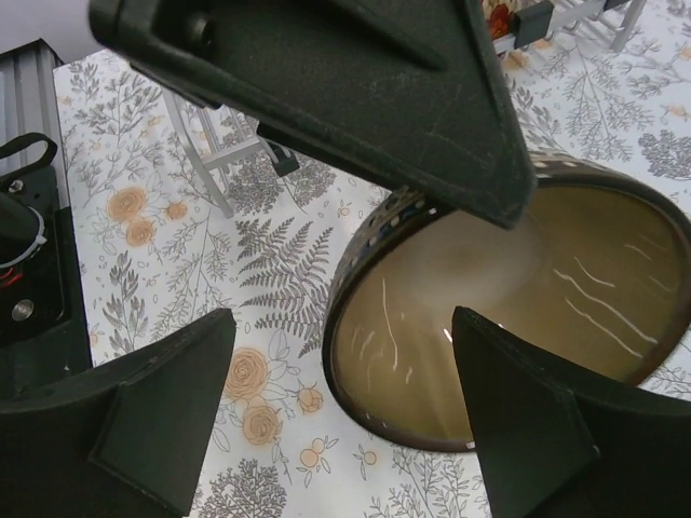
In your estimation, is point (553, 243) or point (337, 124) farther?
point (553, 243)

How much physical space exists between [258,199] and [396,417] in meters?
0.282

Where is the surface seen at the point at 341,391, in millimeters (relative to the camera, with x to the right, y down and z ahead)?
(-1, 42, 138)

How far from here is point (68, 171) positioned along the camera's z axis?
1.446ft

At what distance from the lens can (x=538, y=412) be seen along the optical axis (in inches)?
3.30

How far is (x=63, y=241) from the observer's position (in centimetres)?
40.0

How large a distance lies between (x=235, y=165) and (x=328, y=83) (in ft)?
1.165

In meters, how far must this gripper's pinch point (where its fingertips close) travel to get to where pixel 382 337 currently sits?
0.019

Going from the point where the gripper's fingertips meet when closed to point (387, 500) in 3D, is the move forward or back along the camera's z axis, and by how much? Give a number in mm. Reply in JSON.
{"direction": "forward", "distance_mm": 123}

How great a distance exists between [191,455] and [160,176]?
14.45 inches

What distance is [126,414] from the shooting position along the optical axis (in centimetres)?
7.9

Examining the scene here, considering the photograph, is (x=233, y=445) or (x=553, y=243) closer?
(x=553, y=243)

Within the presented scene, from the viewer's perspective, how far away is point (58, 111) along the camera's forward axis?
485 millimetres

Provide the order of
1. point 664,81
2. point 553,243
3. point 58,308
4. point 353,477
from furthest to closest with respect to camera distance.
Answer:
point 664,81, point 58,308, point 353,477, point 553,243

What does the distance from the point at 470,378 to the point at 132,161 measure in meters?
0.423

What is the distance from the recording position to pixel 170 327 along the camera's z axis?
0.346 m

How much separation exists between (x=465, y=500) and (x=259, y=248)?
0.799ft

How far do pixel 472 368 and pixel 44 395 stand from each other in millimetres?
107

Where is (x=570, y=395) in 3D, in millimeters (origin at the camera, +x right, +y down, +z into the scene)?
(39, 23, 74)

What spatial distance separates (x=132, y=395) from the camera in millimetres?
81

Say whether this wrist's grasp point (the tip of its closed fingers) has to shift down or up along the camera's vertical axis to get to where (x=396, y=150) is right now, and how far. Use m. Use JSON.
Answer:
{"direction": "up", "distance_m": 0.041}

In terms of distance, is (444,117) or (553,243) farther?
(553,243)

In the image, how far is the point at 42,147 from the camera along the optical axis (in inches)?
17.93

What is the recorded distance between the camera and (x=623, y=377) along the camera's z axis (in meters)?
0.140

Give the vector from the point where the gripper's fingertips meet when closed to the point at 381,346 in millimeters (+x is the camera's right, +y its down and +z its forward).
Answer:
(15, 12, 8)

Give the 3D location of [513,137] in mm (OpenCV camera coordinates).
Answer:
(34, -25, 85)

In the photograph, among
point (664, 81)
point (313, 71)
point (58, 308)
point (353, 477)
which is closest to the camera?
point (313, 71)
